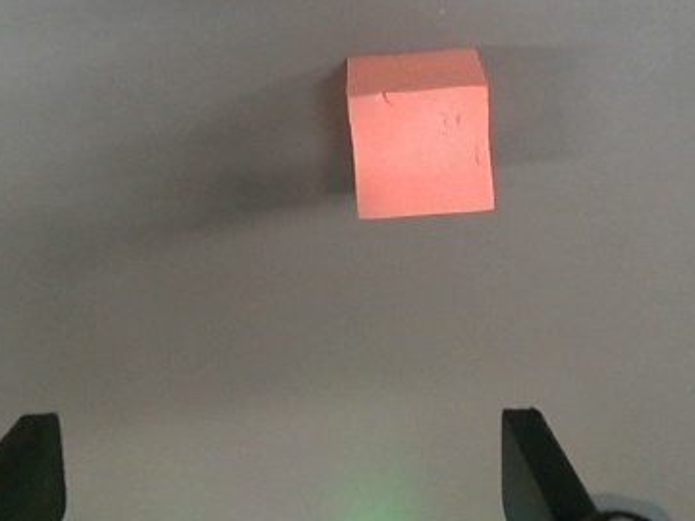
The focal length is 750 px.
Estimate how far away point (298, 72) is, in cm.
37.3
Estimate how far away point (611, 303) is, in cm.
42.5
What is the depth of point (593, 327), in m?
0.432
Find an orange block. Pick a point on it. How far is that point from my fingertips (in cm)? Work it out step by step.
Where the fingertips would meet: pixel (283, 425), depth ≈ 16.4 cm
Orange block: pixel (416, 103), depth ≈ 32.9 cm
Ahead = object depth − fingertip depth = 32.9 − 16.4 = 16.5 cm
Right of the fingertips ≈ 4.7 cm
Down from the fingertips ≈ -8.2 cm
Straight-line distance = √(ahead² + right² + down²) = √(16.5² + 4.7² + (-8.2)²) = 19.0 cm
